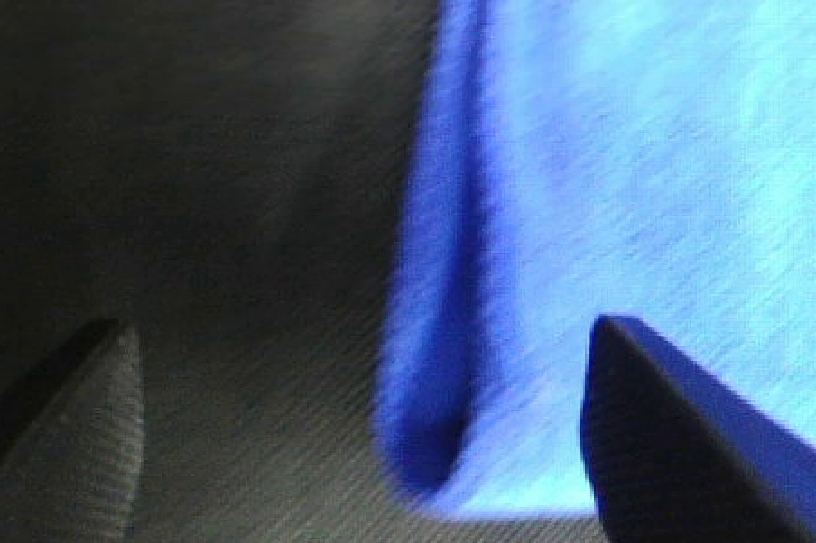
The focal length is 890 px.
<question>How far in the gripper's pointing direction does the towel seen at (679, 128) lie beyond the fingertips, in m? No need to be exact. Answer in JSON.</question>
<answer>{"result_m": 0.05}</answer>
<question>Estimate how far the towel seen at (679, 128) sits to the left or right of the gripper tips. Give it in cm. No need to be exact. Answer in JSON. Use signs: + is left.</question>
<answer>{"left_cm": -6}</answer>
